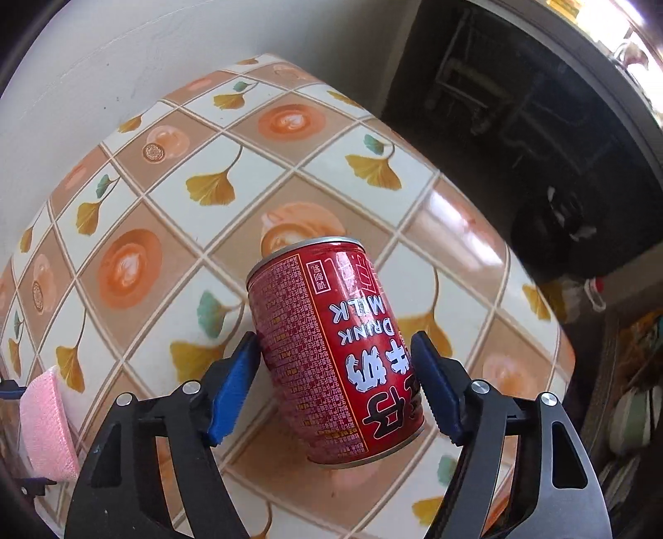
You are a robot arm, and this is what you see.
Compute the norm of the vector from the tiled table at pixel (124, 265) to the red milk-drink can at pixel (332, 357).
The red milk-drink can lies at a distance from the tiled table of about 7.8 inches.
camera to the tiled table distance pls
The camera's distance to the tiled table comes out to 6.3 inches.
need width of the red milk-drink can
The red milk-drink can is approximately 2.2 inches in width.
